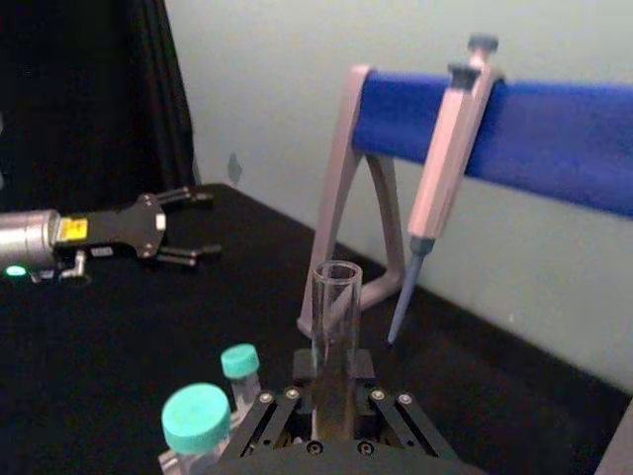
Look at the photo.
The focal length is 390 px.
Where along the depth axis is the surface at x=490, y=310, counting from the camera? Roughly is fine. 44 cm
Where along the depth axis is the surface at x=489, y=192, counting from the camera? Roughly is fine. 40 cm
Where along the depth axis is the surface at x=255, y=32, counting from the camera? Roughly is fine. 64 cm
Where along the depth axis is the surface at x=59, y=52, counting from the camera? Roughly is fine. 80 cm
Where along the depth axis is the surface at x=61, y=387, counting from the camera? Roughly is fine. 37 cm
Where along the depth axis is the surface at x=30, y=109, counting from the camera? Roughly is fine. 79 cm
